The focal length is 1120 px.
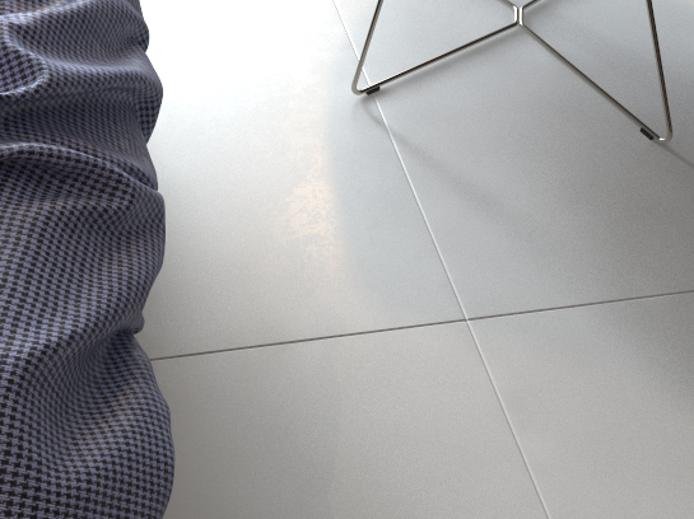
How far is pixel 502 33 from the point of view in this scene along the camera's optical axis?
7.72ft

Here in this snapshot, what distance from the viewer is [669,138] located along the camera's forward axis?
210 cm

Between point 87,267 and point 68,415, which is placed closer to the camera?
point 68,415

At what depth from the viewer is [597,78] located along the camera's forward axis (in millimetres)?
2261

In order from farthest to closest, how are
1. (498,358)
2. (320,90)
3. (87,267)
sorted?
1. (320,90)
2. (498,358)
3. (87,267)

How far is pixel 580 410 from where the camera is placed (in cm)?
169

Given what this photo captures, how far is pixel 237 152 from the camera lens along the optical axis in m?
2.04

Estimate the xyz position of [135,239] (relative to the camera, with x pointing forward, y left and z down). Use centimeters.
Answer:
(129, 24, -2)

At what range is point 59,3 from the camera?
1.46 m

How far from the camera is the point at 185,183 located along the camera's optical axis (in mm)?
1969

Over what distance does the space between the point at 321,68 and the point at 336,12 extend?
0.21m

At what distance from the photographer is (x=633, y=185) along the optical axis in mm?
2042

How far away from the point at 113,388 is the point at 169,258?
657 mm

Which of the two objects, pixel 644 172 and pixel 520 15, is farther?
pixel 520 15

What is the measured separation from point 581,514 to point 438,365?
0.29 m

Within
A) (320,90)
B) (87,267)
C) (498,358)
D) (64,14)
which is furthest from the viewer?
(320,90)

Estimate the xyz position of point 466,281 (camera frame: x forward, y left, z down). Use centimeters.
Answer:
(185, -19, 3)

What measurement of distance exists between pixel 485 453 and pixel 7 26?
0.87 meters

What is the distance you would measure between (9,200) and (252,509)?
0.58 metres

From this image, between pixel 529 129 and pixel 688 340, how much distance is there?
0.53 metres

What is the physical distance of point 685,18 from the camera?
243 cm

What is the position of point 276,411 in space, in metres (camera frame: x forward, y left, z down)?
(1.65, 0.10, 0.22)

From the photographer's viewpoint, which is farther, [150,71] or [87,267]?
[150,71]
